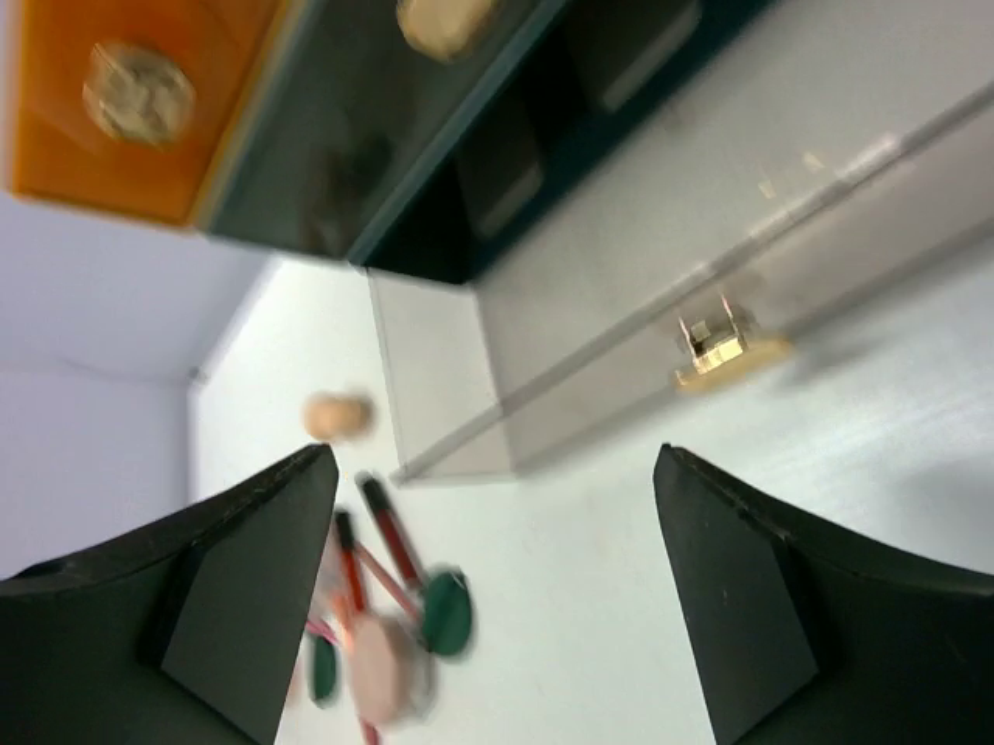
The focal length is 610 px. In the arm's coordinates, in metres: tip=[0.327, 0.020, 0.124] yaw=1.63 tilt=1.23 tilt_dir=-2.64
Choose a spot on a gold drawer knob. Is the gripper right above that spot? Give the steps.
Gold drawer knob: at (726, 345)
Going straight down, the gripper lands at: (752, 459)
Gap right in the picture ≈ 0.012 m (as if seen from straight overhead; perspective puts the point's pixel left of the landing spot)
Gap up in the picture ≈ 0.036 m
Picture right, in the arm's axes = (cos(yaw), sin(yaw)) = (cos(1.63), sin(1.63)) = (-0.059, 0.998)
Picture up, in the arm's axes = (-sin(yaw), cos(yaw)) = (-0.998, -0.059)
Move = gap right · picture right + gap up · picture up = 0.012 · (-0.059, 0.998) + 0.036 · (-0.998, -0.059) = (-0.037, 0.010) m
New position = tip + move = (0.327, 0.020) + (-0.037, 0.010) = (0.290, 0.030) m
Distance to move = √((-0.037)² + 0.010²) = 0.038 m
Lined up (within 0.02 m)? 0.038 ≥ 0.02, so no
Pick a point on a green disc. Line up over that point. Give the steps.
Green disc: at (446, 624)
Going straight down, the gripper lands at: (752, 459)
Gap right in the picture ≈ -0.197 m
Gap up in the picture ≈ -0.094 m
Picture right, in the arm's axes = (cos(yaw), sin(yaw)) = (cos(1.63), sin(1.63)) = (-0.059, 0.998)
Picture up, in the arm's axes = (-sin(yaw), cos(yaw)) = (-0.998, -0.059)
Move = gap right · picture right + gap up · picture up = -0.197 · (-0.059, 0.998) + (-0.094) · (-0.998, -0.059) = (0.105, -0.191) m
New position = tip + move = (0.327, 0.020) + (0.105, -0.191) = (0.432, -0.171) m
Distance to move = √(0.105² + (-0.191)²) = 0.218 m
Already lined up (within 0.02 m)? 0.218 ≥ 0.02, so no
